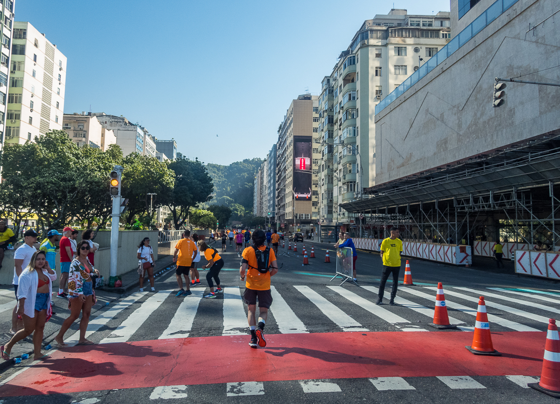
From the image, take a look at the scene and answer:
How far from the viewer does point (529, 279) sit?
16906 mm

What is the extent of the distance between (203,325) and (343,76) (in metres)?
54.2

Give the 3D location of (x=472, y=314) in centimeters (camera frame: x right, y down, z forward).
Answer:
(429, 249, 838)

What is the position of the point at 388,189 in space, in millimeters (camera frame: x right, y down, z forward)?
(11308, -1259, 39156)

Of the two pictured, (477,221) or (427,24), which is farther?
(427,24)

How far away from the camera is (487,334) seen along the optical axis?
18.2 feet

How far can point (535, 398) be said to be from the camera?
411cm

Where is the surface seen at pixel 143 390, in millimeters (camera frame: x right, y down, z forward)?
(-1559, 2161, 4324)

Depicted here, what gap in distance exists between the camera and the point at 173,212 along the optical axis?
52.6 metres

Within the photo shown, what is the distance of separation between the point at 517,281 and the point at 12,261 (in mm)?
18517

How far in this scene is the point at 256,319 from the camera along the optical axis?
766 cm

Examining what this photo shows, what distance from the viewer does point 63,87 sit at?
63.0m

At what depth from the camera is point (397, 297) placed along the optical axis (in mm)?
10383

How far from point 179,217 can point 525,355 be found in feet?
175

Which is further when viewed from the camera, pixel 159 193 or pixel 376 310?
pixel 159 193

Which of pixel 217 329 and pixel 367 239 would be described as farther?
pixel 367 239

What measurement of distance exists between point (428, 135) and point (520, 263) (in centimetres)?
1912

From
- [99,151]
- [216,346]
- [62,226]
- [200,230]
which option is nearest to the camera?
[216,346]

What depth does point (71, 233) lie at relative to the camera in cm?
916

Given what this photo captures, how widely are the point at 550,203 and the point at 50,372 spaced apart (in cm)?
3114

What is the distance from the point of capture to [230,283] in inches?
502

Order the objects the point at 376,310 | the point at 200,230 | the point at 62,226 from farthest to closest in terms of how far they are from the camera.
the point at 200,230 → the point at 62,226 → the point at 376,310

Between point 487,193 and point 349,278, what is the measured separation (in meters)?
13.9
